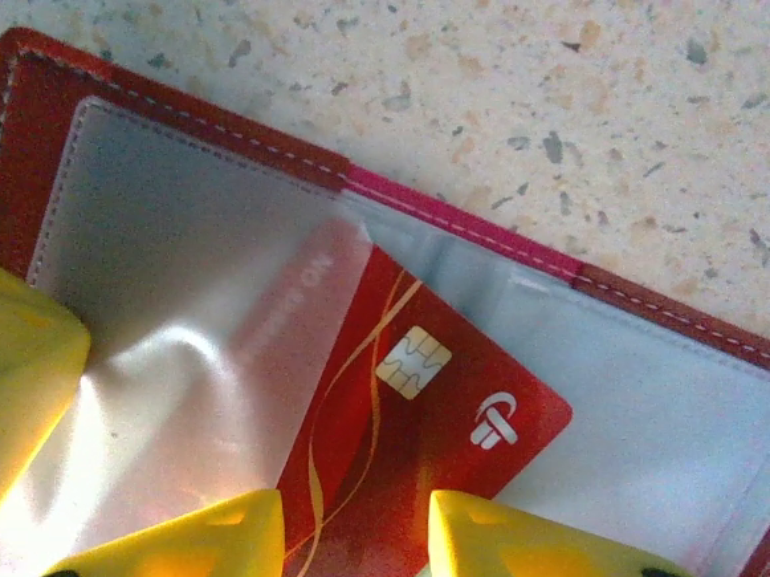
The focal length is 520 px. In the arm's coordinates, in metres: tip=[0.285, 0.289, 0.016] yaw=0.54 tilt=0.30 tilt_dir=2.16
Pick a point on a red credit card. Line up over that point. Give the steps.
Red credit card: at (423, 407)
Going straight down, the gripper lands at: (355, 511)
Offset right in the picture ≈ 0.012 m
Offset up in the picture ≈ 0.020 m
Picture right, in the arm's axes = (cos(yaw), sin(yaw)) = (cos(0.54), sin(0.54)) = (0.858, 0.514)
Picture up, in the arm's axes = (-sin(yaw), cos(yaw)) = (-0.514, 0.858)
Move = offset right × picture right + offset up × picture up = 0.012 × (0.858, 0.514) + 0.020 × (-0.514, 0.858) = (0.000, 0.023) m
New position = tip + move = (0.285, 0.289) + (0.000, 0.023) = (0.285, 0.312) m
Distance to move = √(0.000² + 0.023²) = 0.023 m
Lined up already (within 0.02 m)? 0.023 ≥ 0.02, so no
